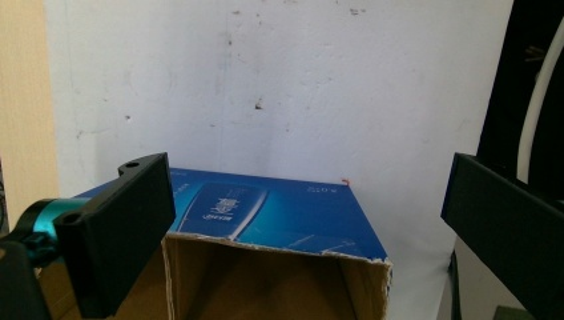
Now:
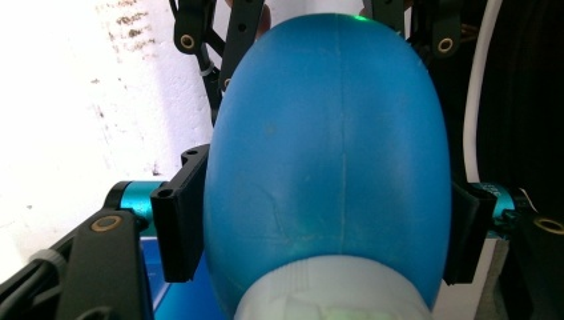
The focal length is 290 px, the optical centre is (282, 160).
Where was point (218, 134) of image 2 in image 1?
moved
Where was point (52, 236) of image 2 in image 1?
[136, 151]
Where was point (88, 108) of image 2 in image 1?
[220, 35]
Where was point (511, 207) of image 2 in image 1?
on the gripper
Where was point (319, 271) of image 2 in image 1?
out of view
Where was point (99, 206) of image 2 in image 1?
[193, 128]
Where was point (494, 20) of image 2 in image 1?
[563, 42]
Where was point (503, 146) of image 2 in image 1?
[558, 153]
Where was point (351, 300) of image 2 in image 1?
out of view
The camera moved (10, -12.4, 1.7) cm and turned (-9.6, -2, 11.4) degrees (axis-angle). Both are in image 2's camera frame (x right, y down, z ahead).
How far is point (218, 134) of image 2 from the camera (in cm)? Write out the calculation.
In image 1: it moved, so can't triangulate
Depth ≈ 6.6 cm
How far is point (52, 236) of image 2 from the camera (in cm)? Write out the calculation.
In image 1: (136, 151)
Lens distortion: small
Corrected for the turn = (136, 151) rotated by (9.6, 2, -11.4) degrees = (143, 131)
Parallax in y = 131 - 236 = -105 px
Pixels from centre = 131 - 160 = -29 px
Depth = (focal length × move down - pixels from centre × move ahead) / parallax = (290 × (-12.4) - (-29) × 1.7) / (-105) = (-3596 - (-49.3)) / (-105) = -3546.7 / (-105) = 33.8 cm
